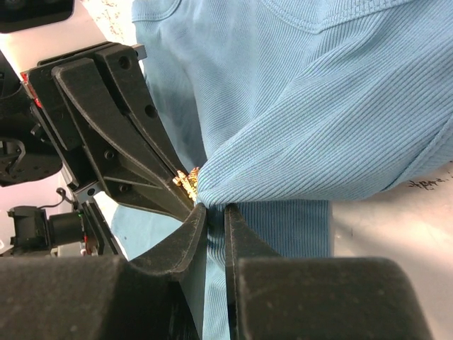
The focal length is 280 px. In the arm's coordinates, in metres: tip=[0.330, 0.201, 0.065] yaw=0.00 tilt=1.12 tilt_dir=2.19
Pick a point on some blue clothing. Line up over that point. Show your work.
Blue clothing: at (306, 104)
Spot straight below the gripper: (276, 198)
Gap right in the image ≈ 0.046 m
Gap up in the image ≈ 0.049 m
Image right, in the arm's axes = (cos(yaw), sin(yaw)) = (cos(0.00), sin(0.00)) = (1.000, 0.000)
Image up, in the arm's axes = (-sin(yaw), cos(yaw)) = (0.000, 1.000)
Move = gap right × image right + gap up × image up = 0.046 × (1.000, 0.000) + 0.049 × (0.000, 1.000) = (0.046, 0.049) m
Goal = tip + move = (0.330, 0.201) + (0.046, 0.049) = (0.376, 0.250) m
Length of the move = √(0.046² + 0.049²) = 0.067 m
Lined up before the move (within 0.02 m)? 0.067 ≥ 0.02, so no
